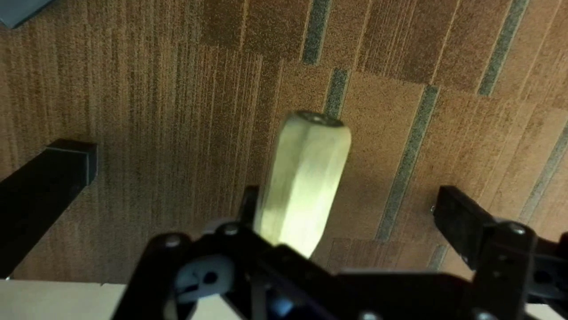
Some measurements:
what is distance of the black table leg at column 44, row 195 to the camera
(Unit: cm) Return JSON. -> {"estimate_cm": 72.0}
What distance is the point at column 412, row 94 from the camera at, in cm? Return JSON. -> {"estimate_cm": 105.0}
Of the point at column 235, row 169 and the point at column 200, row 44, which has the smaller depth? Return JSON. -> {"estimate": "point at column 200, row 44"}
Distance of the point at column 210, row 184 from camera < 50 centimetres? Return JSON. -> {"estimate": false}
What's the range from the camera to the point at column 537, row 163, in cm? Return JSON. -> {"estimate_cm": 126.6}
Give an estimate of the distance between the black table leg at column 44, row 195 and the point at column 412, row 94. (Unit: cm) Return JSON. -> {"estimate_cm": 103.7}
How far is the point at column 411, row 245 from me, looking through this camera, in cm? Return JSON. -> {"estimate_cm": 133.1}
